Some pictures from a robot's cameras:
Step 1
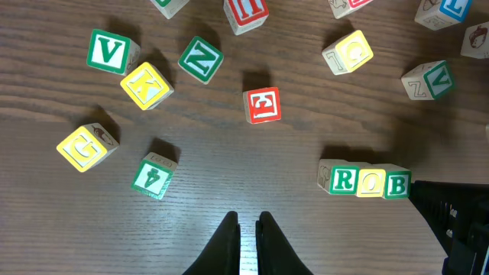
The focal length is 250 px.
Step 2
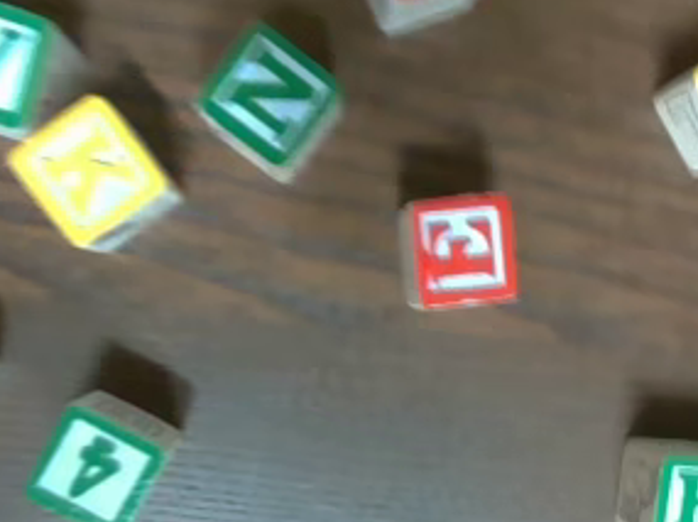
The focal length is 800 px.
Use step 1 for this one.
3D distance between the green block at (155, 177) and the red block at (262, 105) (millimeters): 116
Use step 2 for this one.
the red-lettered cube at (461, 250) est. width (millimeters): 33
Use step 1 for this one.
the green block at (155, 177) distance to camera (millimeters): 222
